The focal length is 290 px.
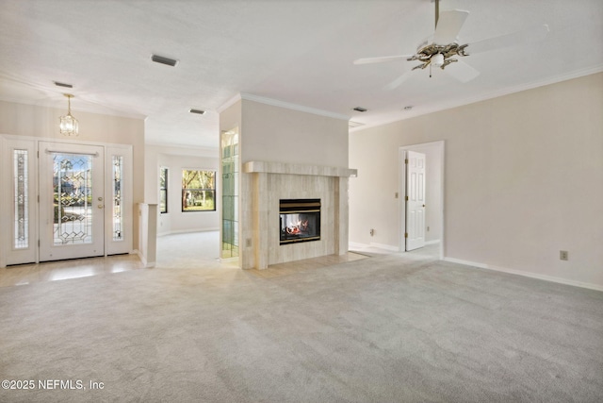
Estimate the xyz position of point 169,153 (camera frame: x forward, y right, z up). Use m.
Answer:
(8.79, -4.05, 1.47)

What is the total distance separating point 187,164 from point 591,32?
9.19 metres

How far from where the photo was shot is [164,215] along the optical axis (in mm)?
8789

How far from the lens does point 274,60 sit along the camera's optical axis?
10.9 feet

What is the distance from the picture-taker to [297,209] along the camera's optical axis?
5.07m

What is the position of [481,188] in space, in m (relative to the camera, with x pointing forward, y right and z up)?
(4.67, 2.94, 0.21)

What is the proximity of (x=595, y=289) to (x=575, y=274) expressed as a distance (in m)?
0.25

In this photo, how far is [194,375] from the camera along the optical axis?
1896 mm

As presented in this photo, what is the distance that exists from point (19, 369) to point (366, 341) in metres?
2.46

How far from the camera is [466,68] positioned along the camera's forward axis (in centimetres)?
262

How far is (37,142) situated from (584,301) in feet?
26.3

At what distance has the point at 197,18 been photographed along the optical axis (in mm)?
2496

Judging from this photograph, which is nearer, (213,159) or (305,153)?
(305,153)

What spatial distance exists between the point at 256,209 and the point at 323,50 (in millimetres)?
2500

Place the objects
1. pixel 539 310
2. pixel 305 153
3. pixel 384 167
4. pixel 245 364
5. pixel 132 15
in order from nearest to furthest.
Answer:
pixel 245 364
pixel 132 15
pixel 539 310
pixel 305 153
pixel 384 167

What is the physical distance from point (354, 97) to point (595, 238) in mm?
3696

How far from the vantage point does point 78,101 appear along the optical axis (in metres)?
4.81

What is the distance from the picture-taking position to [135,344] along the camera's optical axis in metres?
2.28

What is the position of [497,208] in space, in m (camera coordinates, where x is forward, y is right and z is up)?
(4.48, 3.07, -0.10)

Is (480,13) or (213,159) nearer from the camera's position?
(480,13)

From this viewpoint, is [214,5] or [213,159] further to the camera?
[213,159]

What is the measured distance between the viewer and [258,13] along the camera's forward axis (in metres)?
2.43

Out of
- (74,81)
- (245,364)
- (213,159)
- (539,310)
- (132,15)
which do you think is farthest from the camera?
(213,159)
